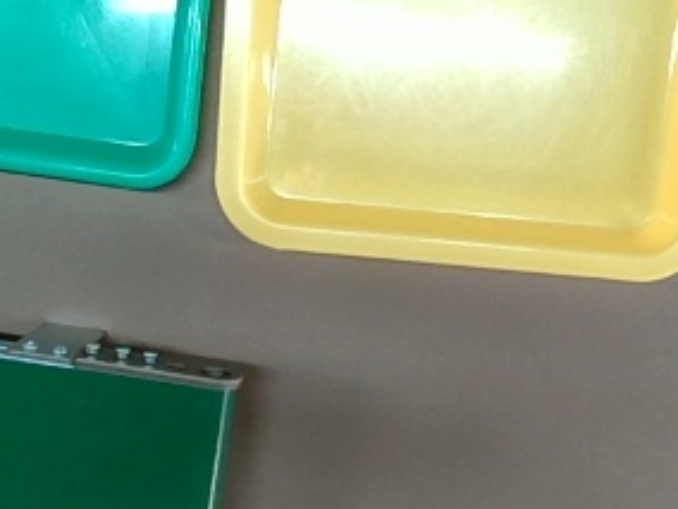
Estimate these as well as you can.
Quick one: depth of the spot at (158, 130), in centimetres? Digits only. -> 51
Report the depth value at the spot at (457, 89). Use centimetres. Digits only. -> 50
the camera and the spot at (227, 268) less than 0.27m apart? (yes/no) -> no
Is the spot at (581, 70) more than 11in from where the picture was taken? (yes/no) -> yes
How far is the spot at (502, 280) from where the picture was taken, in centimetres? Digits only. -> 52
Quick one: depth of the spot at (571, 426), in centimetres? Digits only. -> 53
